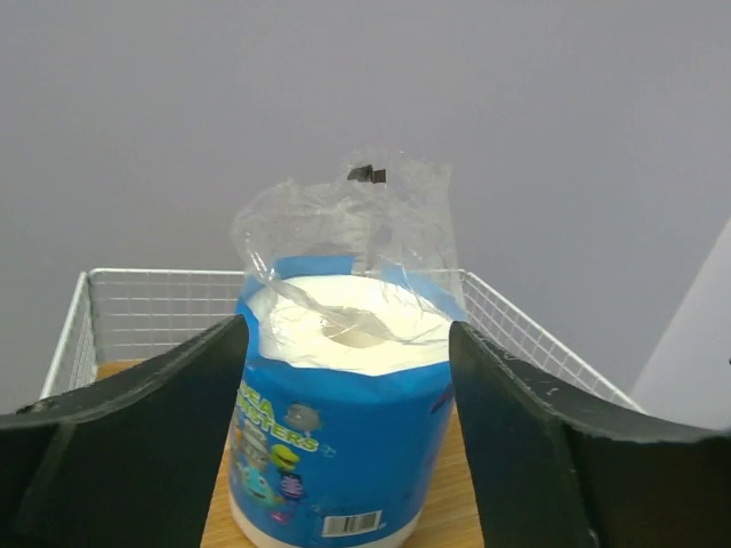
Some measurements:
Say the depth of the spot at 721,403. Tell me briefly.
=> Close to 25.0 in.
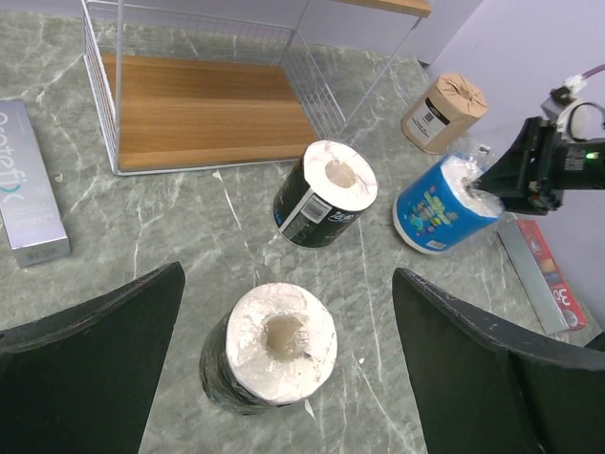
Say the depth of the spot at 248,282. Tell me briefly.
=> Close to 17.0 in.
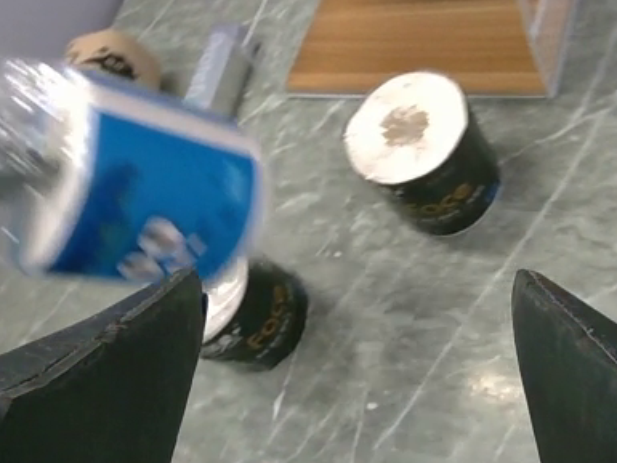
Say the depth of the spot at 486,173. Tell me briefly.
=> Close to 19.3 in.
